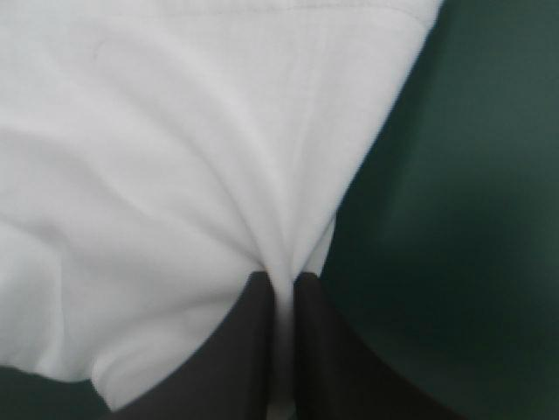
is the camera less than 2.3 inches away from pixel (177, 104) no
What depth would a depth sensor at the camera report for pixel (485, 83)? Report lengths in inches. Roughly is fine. 5 inches
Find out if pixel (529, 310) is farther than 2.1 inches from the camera yes
